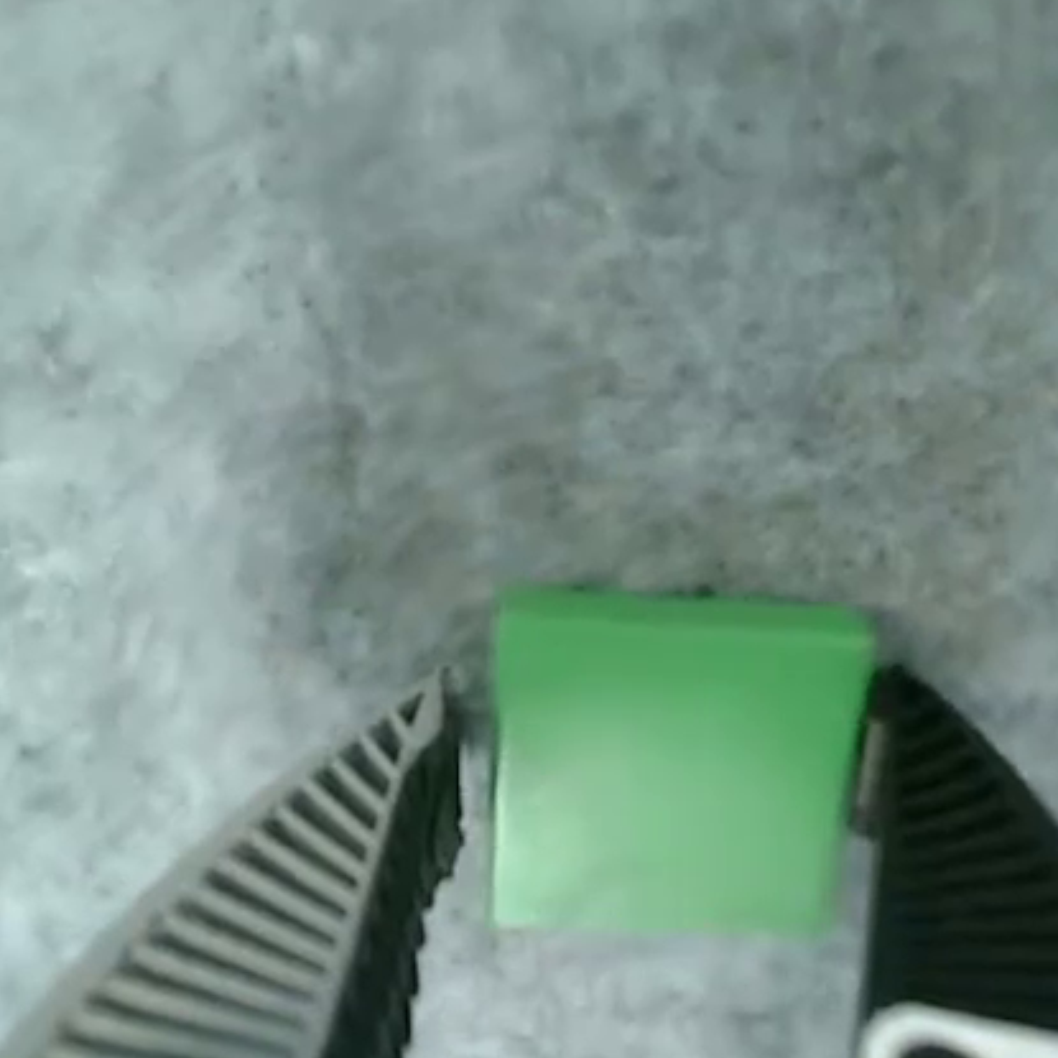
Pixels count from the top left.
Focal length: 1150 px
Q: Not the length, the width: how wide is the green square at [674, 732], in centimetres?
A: Approx. 4 centimetres
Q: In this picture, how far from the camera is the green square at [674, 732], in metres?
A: Approx. 0.11 metres
